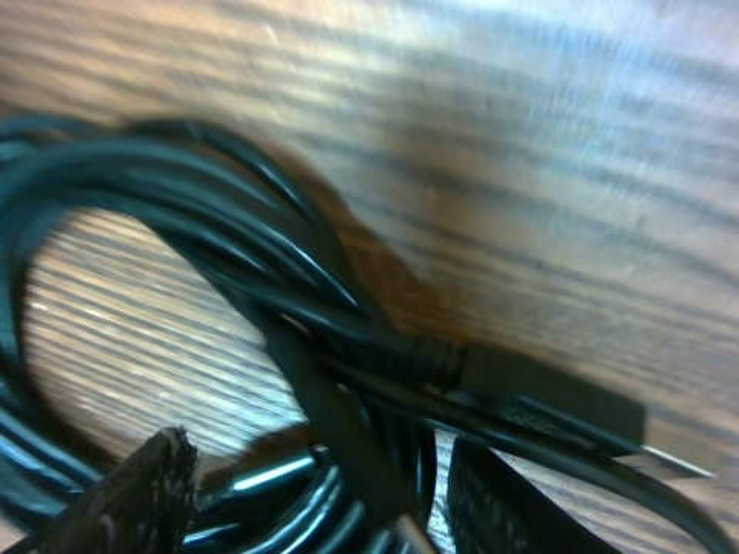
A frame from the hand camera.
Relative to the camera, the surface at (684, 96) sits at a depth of 0.09 metres.
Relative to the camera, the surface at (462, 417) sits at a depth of 0.11 metres.
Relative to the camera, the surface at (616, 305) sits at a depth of 0.10 metres.
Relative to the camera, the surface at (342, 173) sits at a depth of 0.10 metres.
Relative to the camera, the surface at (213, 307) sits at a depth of 0.12 metres.
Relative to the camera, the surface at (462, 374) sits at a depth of 0.11 metres.
